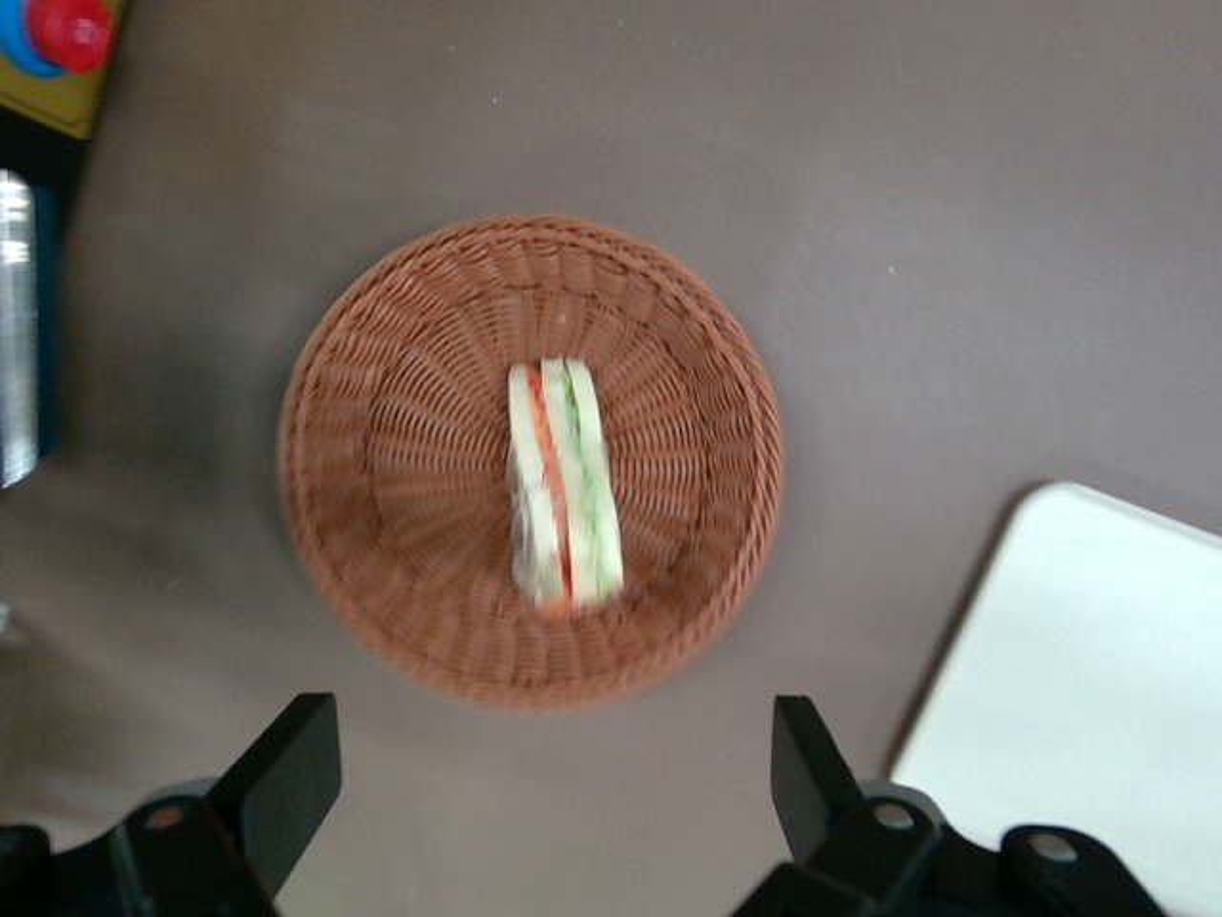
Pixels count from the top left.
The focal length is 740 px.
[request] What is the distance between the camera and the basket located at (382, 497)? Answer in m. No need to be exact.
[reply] approx. 0.48 m
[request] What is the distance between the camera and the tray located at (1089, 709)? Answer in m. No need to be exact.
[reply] approx. 0.52 m
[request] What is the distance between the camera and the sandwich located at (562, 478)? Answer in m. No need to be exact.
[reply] approx. 0.40 m
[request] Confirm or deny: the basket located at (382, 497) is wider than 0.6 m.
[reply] no
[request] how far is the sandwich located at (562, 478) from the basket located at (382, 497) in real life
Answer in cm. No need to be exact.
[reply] approx. 14 cm
